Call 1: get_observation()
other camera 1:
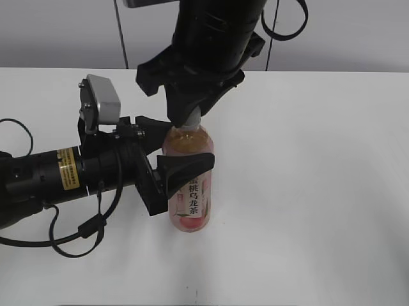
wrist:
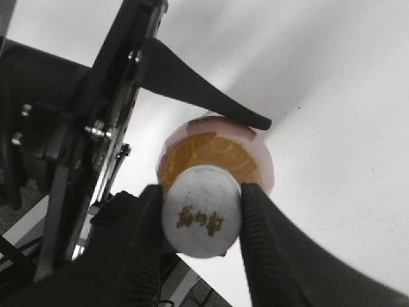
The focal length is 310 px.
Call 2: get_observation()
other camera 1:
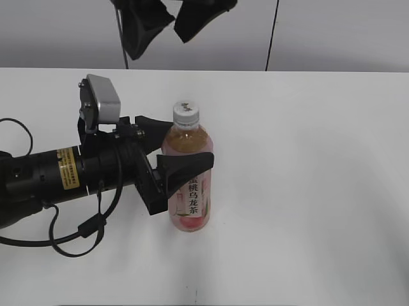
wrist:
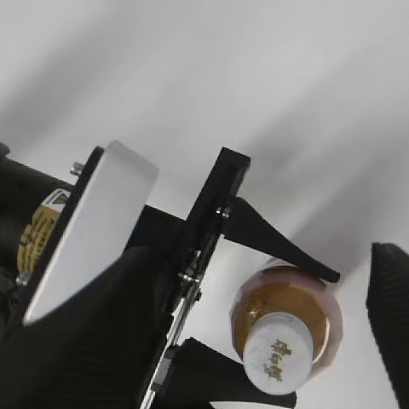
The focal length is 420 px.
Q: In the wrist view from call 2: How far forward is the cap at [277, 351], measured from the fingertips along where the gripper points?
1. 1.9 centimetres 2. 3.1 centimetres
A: 2
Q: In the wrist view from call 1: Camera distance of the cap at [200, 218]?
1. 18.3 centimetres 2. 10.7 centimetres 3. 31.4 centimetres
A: 2
